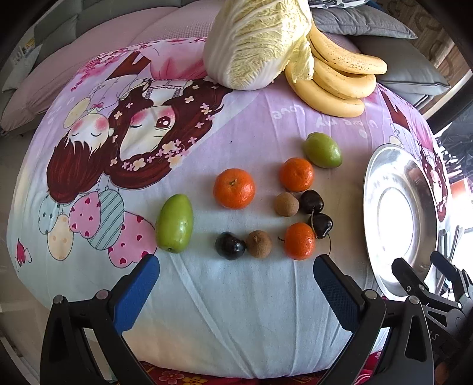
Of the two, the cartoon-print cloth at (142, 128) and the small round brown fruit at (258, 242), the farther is the cartoon-print cloth.
